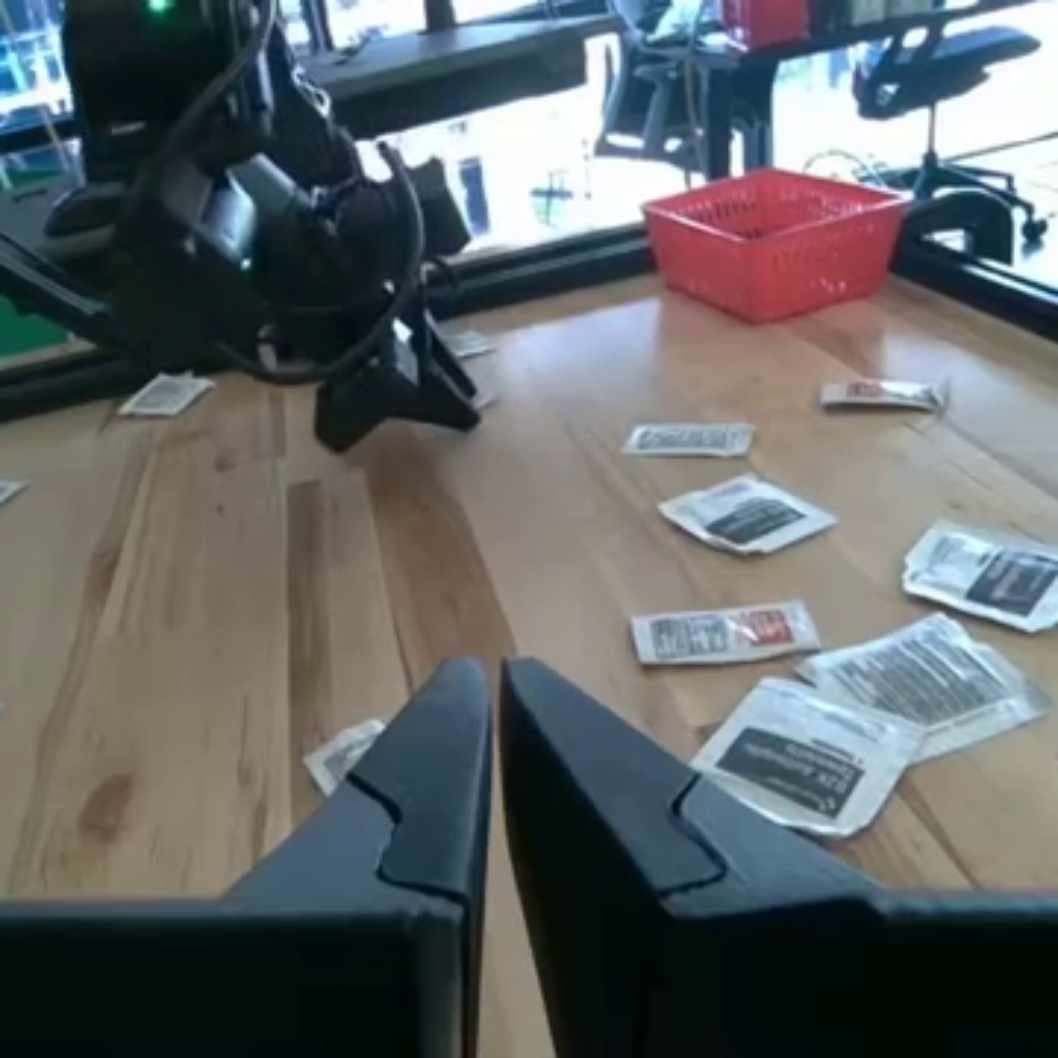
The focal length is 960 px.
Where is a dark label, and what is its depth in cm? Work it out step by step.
Location: (777, 762)
Edge pixels: (734, 741), (846, 793)
Span in pixels = sqrt((846 - 734)^2 + (793 - 741)^2) = 123 px
Real span: about 3.4 cm
Distance = focal length * real span / span in pixels = 960 * 3.4 / 123 = 26.5 cm
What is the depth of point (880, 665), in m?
0.31
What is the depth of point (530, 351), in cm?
62.4
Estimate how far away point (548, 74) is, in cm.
127.7
